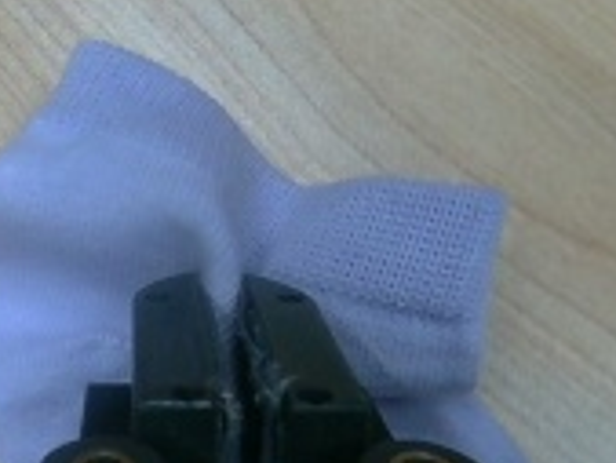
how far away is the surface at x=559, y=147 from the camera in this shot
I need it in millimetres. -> 133 millimetres
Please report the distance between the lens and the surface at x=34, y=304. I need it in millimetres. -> 91 millimetres
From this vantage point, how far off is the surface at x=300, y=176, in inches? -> 4.8 inches
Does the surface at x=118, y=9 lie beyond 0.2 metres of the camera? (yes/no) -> no
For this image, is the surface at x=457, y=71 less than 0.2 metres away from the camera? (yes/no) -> yes
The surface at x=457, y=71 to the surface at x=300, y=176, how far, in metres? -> 0.033 metres
